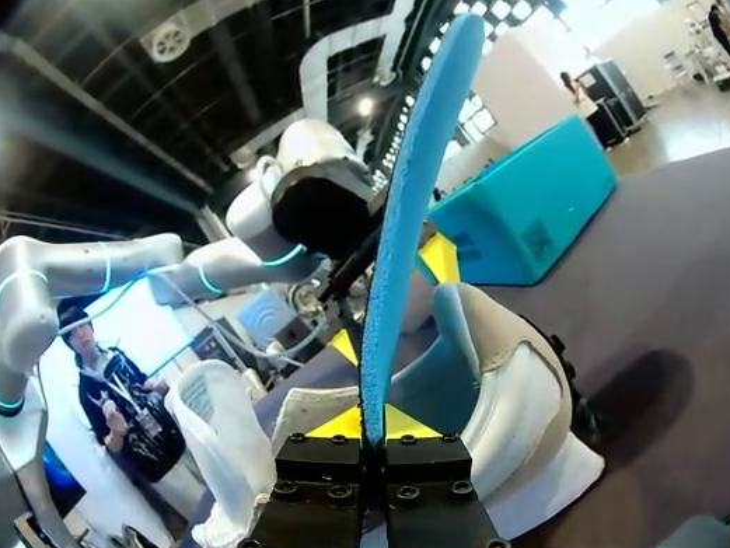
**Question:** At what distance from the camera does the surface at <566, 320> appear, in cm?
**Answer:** 21.8 centimetres

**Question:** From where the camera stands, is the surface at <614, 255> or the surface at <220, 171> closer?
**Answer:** the surface at <614, 255>

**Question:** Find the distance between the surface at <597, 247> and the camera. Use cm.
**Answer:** 27.0 centimetres

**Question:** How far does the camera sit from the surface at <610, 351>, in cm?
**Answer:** 14.8 centimetres

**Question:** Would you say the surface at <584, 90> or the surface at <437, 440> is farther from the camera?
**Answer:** the surface at <584, 90>

